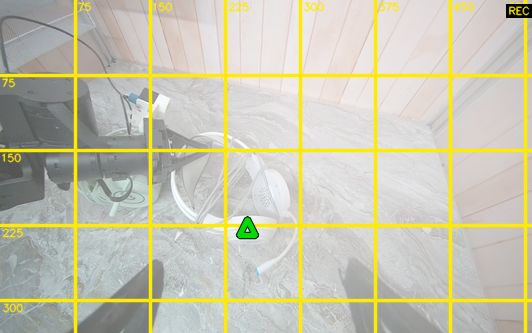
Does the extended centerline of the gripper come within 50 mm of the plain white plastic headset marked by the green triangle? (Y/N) N.
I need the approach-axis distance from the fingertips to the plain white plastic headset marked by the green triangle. 131 mm.
